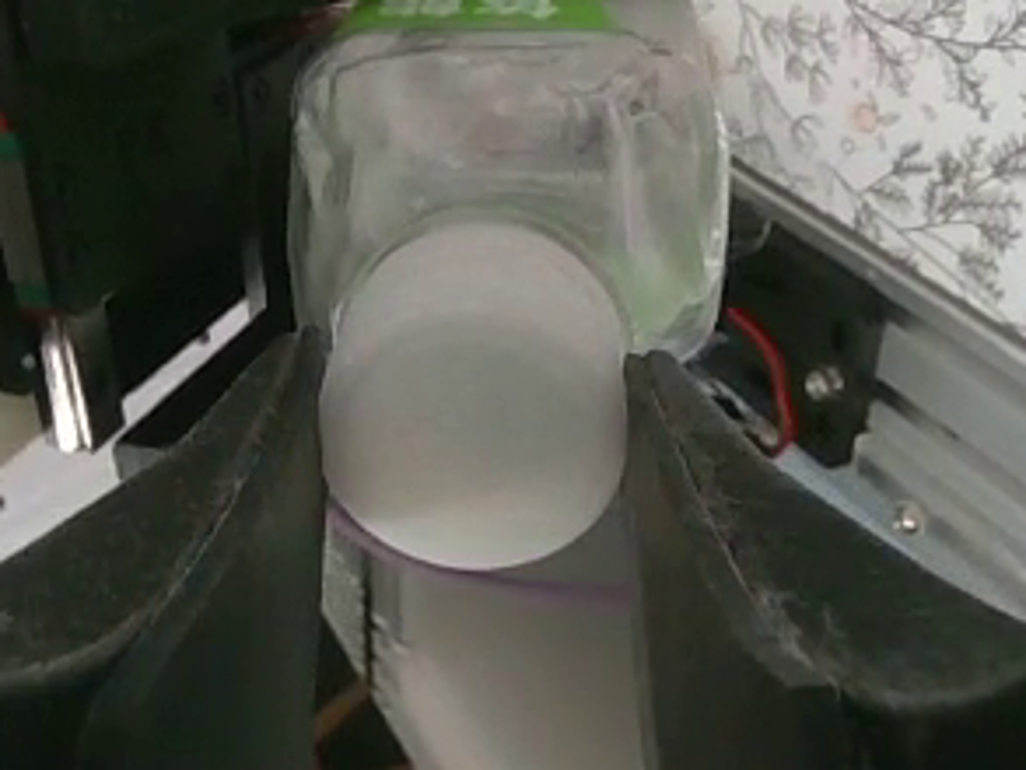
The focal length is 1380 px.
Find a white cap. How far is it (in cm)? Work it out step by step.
Location: (460, 379)
Endpoints: (472, 222), (472, 568)
Size in pixels = 568 - 222 = 346 px
True size ≈ 3.7 cm
Distance from the camera = focal length · true size / size in pixels = 1380 · 3.7 / 346 = 14.8 cm
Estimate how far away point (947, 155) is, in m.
0.409
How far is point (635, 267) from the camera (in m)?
0.167
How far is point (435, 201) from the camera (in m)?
0.166
